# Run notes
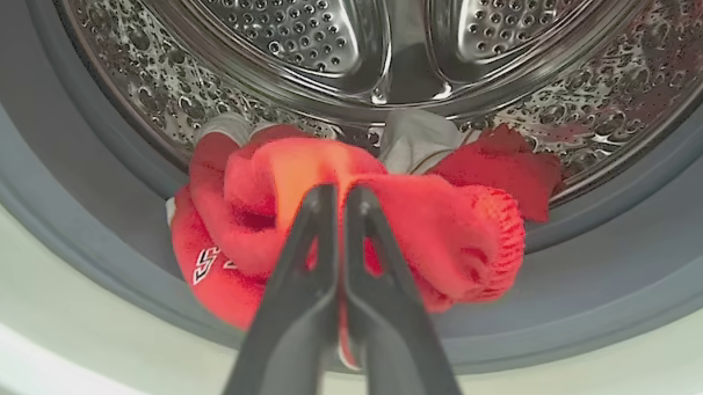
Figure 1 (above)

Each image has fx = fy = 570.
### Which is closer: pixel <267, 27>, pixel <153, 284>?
pixel <153, 284>

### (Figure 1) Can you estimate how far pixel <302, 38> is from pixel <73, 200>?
approx. 14.2 in

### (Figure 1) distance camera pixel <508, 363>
approx. 10.0 in

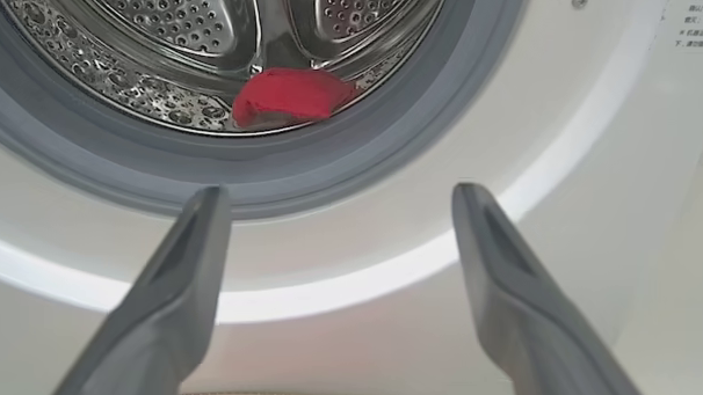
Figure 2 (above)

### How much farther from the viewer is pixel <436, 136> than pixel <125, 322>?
approx. 9.6 in

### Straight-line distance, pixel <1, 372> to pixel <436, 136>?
approx. 12.9 in

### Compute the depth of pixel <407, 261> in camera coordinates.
approx. 14.7 in

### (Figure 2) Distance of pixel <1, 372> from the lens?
approx. 15.0 in

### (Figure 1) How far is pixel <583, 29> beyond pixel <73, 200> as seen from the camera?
approx. 11.2 in

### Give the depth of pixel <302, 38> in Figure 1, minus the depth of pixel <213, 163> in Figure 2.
7.2 in

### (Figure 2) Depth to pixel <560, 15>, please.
approx. 11.3 in

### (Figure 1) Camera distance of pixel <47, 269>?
approx. 9.0 in

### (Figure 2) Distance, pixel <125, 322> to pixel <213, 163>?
approx. 10.8 in

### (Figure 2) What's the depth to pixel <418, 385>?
approx. 17.4 in

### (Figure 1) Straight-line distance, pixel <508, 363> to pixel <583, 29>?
approx. 13.6 in

